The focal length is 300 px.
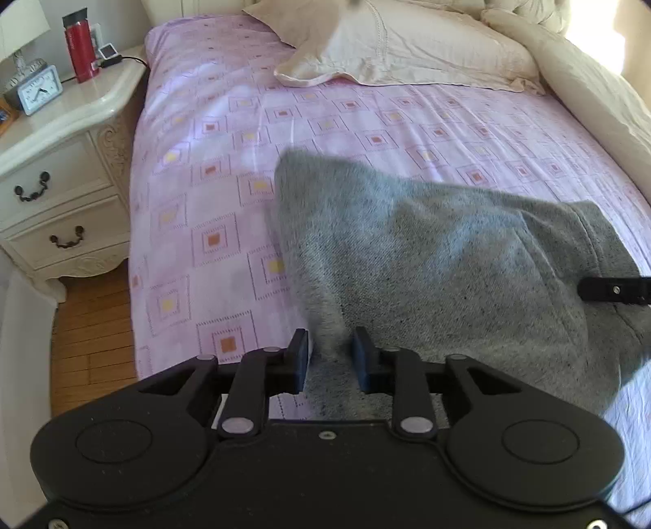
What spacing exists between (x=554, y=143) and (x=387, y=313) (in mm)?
490

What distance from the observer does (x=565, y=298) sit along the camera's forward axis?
0.518 ft

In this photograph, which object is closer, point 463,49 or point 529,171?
point 529,171

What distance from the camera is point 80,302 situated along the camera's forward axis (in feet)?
2.465

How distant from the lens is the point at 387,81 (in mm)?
413

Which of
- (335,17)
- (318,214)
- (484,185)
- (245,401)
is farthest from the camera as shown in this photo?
(335,17)

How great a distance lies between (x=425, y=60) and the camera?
437 mm

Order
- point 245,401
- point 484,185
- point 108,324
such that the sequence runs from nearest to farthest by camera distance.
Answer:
point 245,401
point 484,185
point 108,324

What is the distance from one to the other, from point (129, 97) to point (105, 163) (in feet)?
0.452

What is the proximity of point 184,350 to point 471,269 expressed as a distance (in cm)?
18.3

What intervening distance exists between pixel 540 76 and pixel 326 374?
2.857 ft

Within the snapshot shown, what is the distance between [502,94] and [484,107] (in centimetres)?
14.6

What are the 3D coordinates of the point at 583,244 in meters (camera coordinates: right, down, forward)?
(0.204, -0.019, 0.184)

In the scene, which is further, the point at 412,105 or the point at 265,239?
the point at 412,105

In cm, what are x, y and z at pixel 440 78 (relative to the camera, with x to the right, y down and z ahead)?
(19.6, -33.9, 44.8)

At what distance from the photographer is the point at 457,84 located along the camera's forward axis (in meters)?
0.455

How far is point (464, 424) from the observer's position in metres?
0.057

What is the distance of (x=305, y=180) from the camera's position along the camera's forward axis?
191 mm

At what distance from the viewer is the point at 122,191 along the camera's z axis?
20.65 inches

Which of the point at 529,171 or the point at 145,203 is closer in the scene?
the point at 145,203

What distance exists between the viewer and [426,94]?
40.1cm

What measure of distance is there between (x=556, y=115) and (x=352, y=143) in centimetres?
56.6

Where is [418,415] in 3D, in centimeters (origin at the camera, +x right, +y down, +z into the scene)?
(2.0, 3.4, 6.3)
